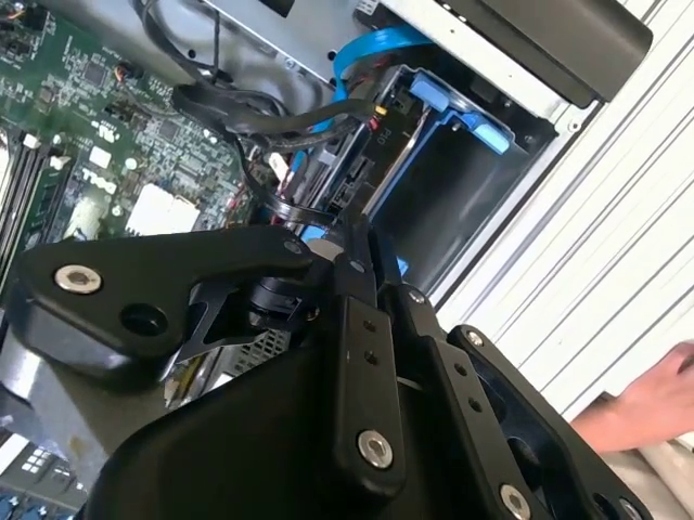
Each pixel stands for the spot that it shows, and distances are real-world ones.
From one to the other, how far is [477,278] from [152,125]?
0.946 feet

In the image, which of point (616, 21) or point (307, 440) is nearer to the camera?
point (307, 440)

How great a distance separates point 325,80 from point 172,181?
0.161m

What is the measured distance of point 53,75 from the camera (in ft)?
0.983

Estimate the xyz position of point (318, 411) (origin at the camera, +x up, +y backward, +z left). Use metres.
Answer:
(-0.027, -0.076, 0.005)

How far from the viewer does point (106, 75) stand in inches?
11.80

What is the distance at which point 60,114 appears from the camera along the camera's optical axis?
1.013ft

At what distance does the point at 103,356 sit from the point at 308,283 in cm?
5.4

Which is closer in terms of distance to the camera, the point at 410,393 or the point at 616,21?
the point at 410,393

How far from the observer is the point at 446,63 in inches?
6.94

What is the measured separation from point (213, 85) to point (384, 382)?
0.277m

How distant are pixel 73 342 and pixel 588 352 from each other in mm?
437

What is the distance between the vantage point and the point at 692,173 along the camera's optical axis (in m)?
0.333

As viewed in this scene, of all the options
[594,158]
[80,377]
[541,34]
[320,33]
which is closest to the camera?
[80,377]

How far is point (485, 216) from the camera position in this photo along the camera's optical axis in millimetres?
201

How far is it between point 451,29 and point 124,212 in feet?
0.931

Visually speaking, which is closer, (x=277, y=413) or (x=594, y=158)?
(x=277, y=413)

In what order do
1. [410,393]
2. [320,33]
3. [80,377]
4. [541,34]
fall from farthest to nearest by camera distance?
[320,33] > [541,34] > [410,393] > [80,377]

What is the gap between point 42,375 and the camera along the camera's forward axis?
0.066 meters

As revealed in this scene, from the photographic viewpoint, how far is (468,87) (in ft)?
0.581

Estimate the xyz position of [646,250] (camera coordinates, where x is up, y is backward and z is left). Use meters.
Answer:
(0.006, -0.359, -0.254)

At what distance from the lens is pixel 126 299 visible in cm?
7.2

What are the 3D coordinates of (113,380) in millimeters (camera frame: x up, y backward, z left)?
(-19, -67, 37)
